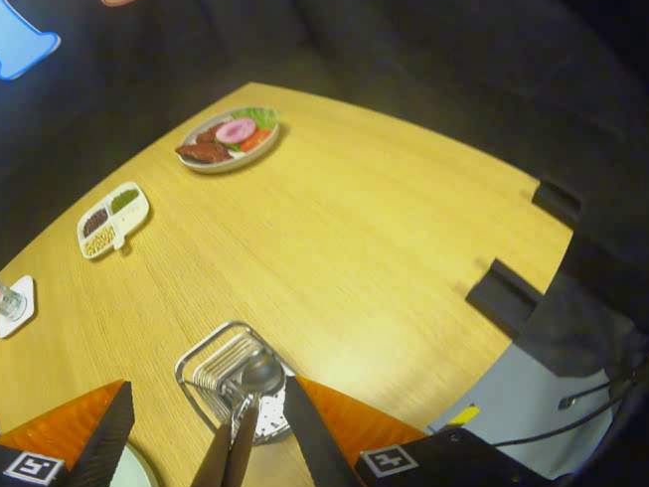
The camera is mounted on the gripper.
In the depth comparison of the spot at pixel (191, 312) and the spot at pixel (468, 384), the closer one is the spot at pixel (468, 384).
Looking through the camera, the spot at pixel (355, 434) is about 9.6 centimeters away.
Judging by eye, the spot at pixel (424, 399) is 26.4 centimeters from the camera.
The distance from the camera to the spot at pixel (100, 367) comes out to 34.6 centimeters.
